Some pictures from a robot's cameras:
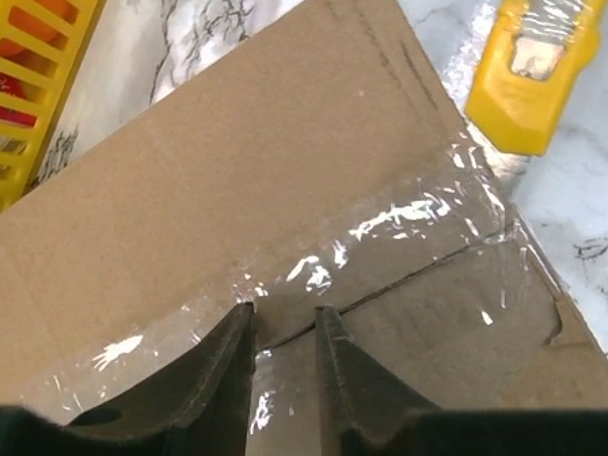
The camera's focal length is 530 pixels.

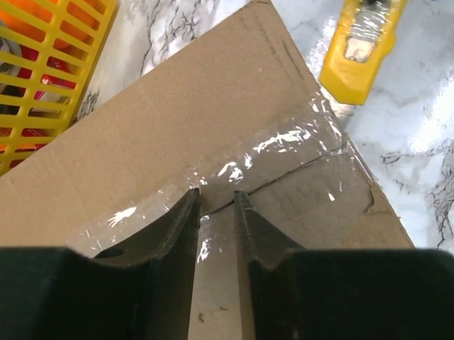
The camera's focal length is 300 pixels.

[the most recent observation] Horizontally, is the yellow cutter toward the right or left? right
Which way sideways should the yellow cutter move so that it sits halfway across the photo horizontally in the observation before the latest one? left
